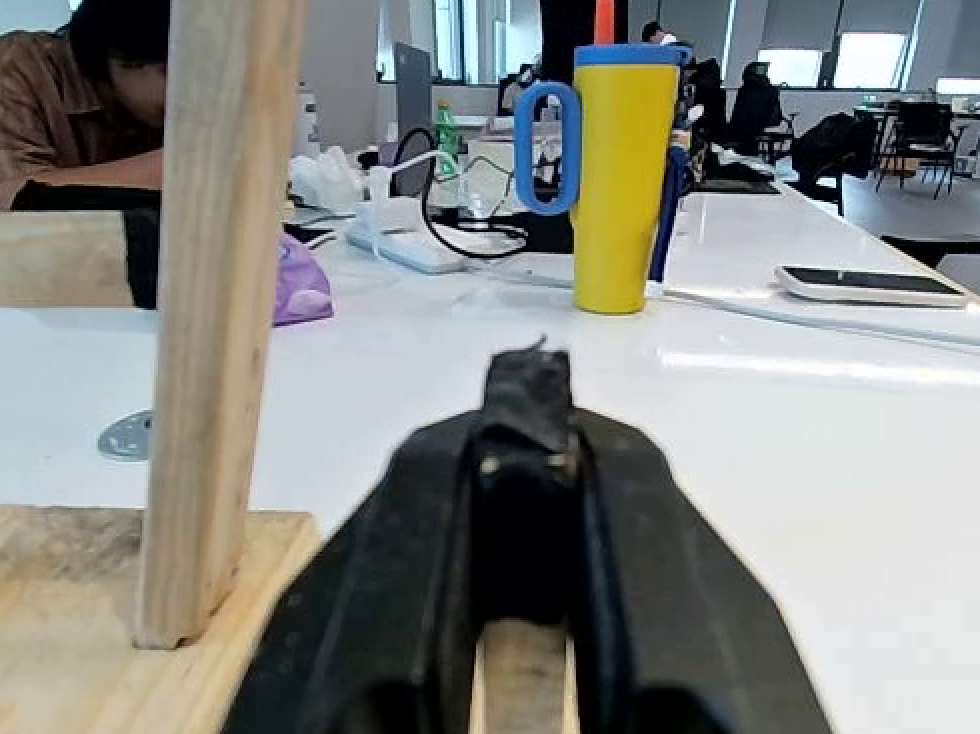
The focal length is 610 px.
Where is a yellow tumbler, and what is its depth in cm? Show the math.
Position in the image: (617, 111)
Edges: (515, 157), (663, 184)
Span in the image = √((663 − 515)² + (184 − 157)²) = 150 px
Real span ≈ 12.1 cm
Distance from the camera = focal length × real span / span in the image = 610 × 12.1 / 150 = 49.2 cm
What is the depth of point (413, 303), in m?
0.472
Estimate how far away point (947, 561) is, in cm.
22.4
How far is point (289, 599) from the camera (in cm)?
6.1
